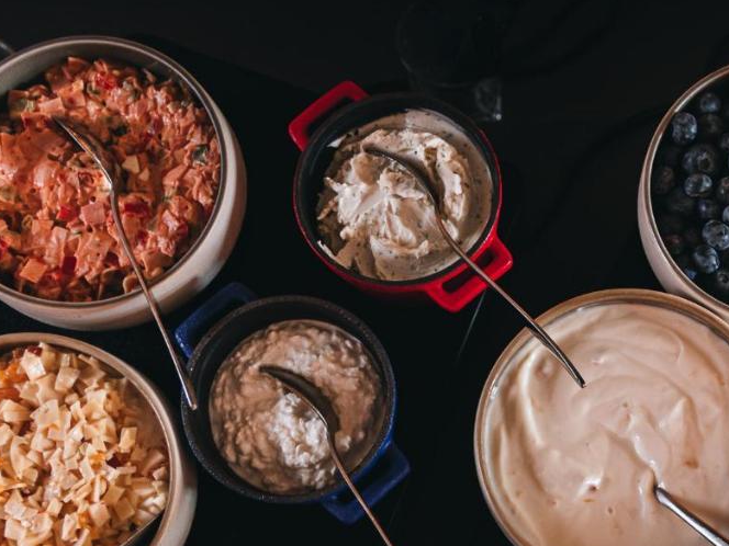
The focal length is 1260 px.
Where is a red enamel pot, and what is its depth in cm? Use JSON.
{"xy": [311, 182], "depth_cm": 65.9}
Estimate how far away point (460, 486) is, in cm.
67.8
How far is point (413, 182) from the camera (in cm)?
64.8
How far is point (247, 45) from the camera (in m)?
0.861
